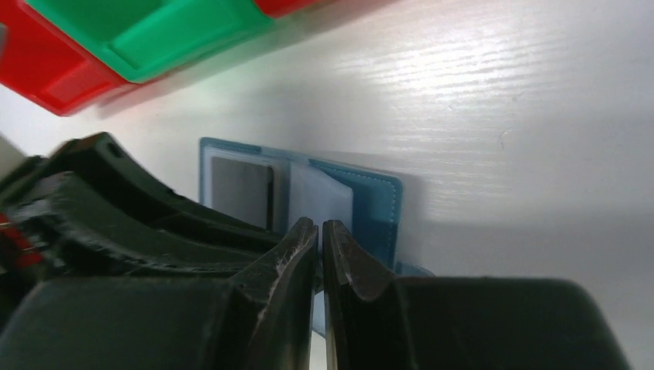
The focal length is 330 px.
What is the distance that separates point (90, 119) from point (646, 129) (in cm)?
39.8

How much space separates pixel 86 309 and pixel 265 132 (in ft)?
0.598

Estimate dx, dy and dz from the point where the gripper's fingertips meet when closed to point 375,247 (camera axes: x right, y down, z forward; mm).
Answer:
(30, 16, 28)

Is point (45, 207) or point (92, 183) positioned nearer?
point (45, 207)

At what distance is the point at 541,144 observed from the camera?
0.438 feet

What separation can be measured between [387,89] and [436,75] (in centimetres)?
2.4

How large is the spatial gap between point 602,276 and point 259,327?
5.75 inches

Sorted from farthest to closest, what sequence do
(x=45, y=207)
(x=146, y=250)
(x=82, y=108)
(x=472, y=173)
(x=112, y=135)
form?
1. (x=112, y=135)
2. (x=82, y=108)
3. (x=472, y=173)
4. (x=146, y=250)
5. (x=45, y=207)

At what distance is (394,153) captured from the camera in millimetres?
167

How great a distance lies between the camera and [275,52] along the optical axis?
0.635 ft

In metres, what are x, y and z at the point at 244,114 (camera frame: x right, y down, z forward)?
(-0.051, -0.044, 0.214)

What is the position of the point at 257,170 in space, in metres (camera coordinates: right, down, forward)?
(-0.041, -0.008, 0.204)

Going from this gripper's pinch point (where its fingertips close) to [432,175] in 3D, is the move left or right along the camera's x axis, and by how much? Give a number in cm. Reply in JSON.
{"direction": "right", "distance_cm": 5.4}

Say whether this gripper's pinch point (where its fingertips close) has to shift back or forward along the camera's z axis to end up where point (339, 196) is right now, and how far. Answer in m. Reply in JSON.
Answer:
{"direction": "forward", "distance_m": 0.029}

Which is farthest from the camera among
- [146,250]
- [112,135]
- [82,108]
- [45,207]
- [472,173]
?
[112,135]

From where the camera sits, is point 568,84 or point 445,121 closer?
point 568,84

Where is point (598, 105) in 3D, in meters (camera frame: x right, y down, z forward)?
(0.102, -0.029, 0.122)

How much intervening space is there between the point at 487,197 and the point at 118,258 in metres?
0.150

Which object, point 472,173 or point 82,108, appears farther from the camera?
point 82,108

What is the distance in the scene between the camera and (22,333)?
3.0 centimetres

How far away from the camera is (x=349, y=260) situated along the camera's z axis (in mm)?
90

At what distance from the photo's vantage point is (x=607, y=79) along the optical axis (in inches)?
4.71

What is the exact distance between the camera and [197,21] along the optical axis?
0.168m

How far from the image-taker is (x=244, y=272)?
8.4 centimetres

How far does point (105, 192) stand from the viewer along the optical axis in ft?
0.457

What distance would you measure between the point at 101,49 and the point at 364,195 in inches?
7.04

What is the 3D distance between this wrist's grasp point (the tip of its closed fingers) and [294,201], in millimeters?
51
